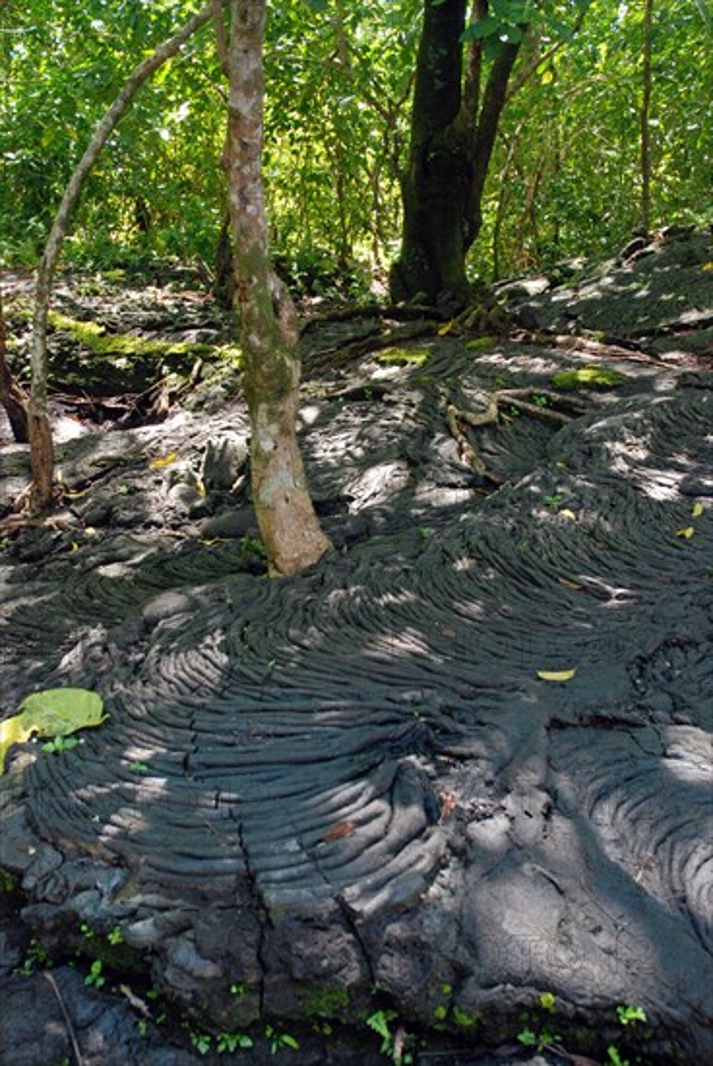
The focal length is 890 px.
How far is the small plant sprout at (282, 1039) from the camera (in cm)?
212.5
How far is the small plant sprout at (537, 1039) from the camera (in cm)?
202.9
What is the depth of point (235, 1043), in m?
2.121
